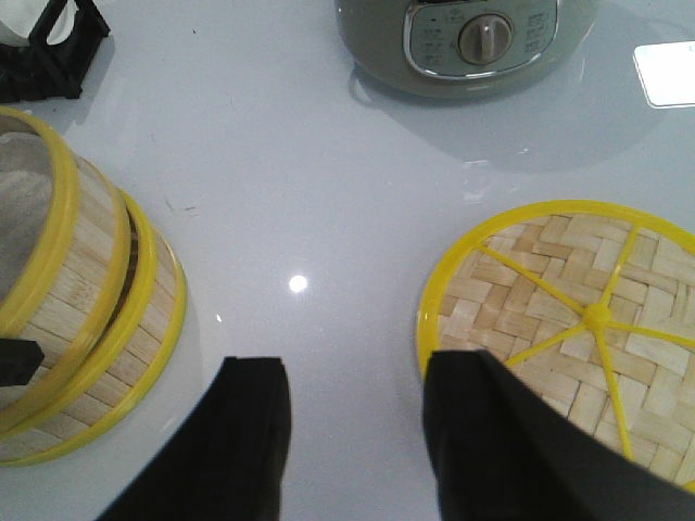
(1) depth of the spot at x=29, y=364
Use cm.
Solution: about 27.4 centimetres
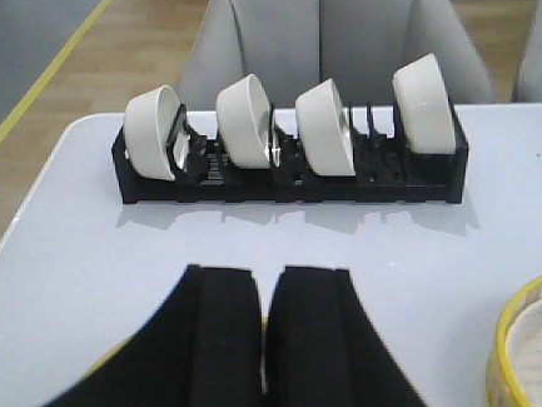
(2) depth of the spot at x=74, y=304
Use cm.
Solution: about 61.8 centimetres
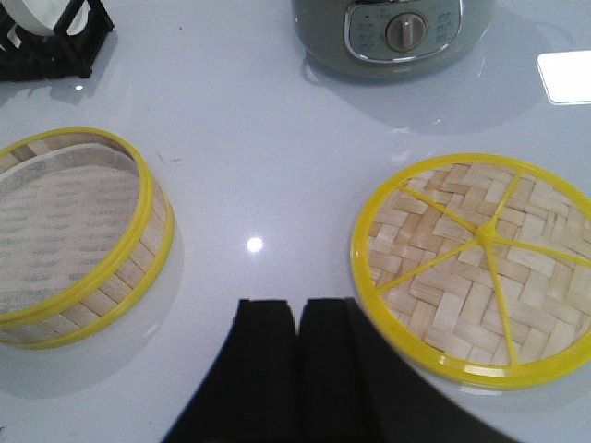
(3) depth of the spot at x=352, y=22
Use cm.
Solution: about 47.5 centimetres
